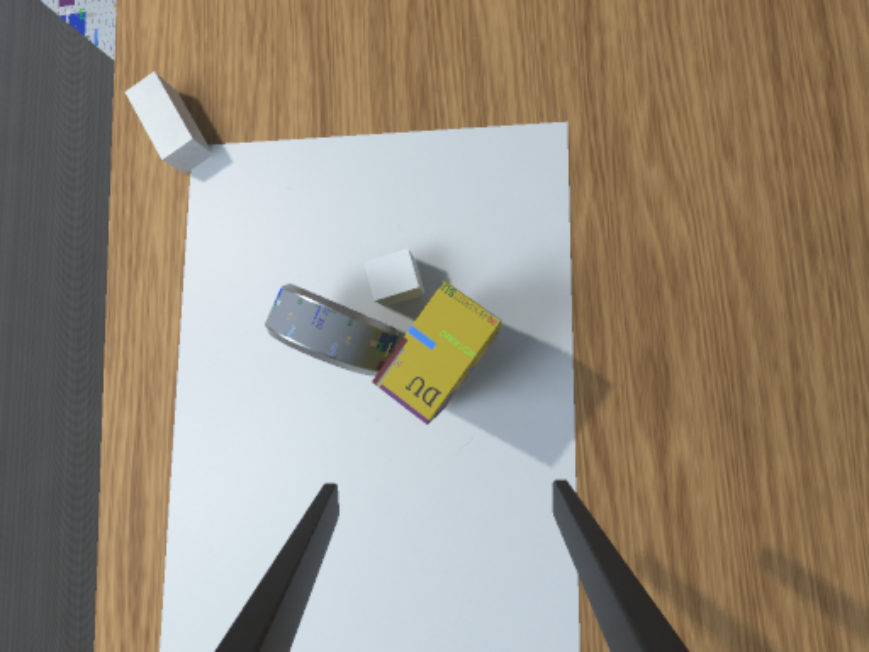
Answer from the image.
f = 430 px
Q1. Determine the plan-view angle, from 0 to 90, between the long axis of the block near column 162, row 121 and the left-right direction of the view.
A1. Around 58°

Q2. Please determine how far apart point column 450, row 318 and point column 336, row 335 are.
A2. Around 6.9 cm

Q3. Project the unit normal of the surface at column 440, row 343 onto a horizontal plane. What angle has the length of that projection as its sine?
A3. Around 0°

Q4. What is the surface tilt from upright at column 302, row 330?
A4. Around 88°

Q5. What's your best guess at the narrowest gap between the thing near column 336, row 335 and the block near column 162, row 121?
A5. Around 15.8 cm

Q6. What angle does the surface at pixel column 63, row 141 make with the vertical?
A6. Around 0°

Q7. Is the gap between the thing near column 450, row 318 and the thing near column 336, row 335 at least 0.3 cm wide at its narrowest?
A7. Yep

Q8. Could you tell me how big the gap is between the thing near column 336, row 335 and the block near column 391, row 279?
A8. Around 1.2 cm

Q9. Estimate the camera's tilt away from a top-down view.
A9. Around 9°

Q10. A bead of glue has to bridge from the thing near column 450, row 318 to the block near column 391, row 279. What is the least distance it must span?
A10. Around 2.4 cm

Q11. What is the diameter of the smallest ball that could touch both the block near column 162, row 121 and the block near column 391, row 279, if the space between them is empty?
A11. Around 17.9 cm

